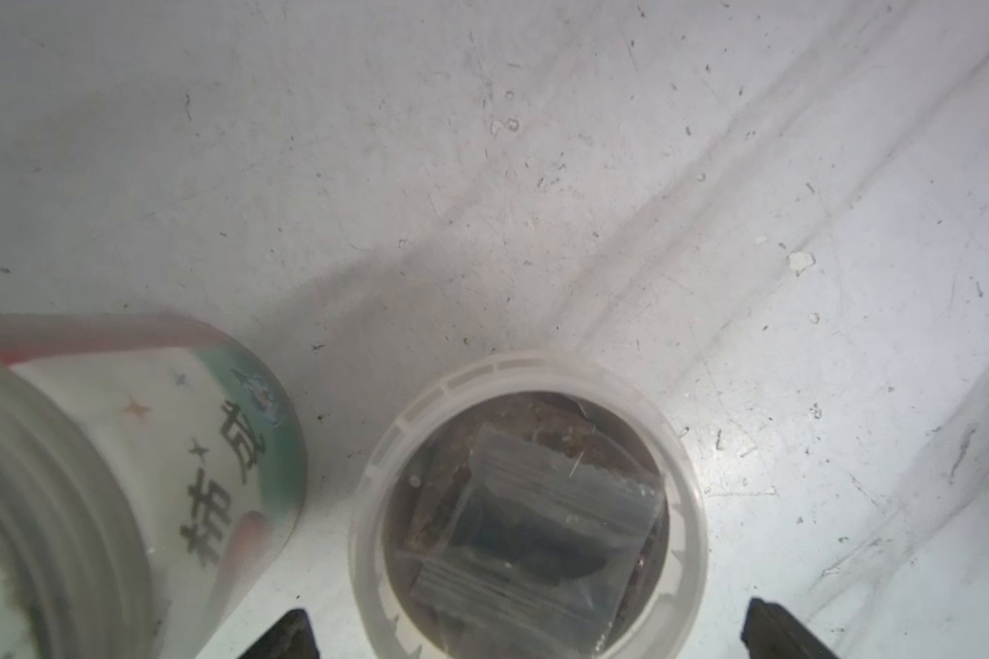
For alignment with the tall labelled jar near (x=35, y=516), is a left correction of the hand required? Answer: yep
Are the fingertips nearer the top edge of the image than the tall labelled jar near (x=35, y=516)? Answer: nope
